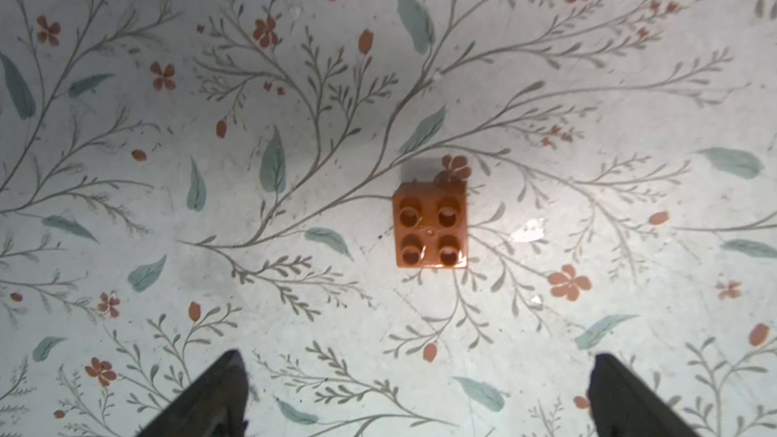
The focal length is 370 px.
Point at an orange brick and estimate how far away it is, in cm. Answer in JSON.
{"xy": [431, 226], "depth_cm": 15.4}
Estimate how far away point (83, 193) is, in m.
0.198
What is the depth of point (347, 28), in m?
0.162
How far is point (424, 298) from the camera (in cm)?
18.5
